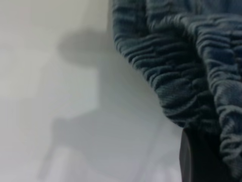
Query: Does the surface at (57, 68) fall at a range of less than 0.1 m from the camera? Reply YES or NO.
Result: NO.
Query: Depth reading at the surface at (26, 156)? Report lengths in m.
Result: The distance from the camera to the surface at (26, 156) comes out to 0.214 m.
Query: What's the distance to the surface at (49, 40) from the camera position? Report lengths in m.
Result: The photo places the surface at (49, 40) at a depth of 0.202 m.
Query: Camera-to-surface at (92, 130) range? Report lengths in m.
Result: In camera coordinates, the surface at (92, 130) has a depth of 0.217 m.
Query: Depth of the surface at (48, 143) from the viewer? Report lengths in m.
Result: The estimated depth of the surface at (48, 143) from the camera is 0.214 m.
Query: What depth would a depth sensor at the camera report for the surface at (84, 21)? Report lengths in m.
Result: From the lens, the surface at (84, 21) is about 0.203 m away.
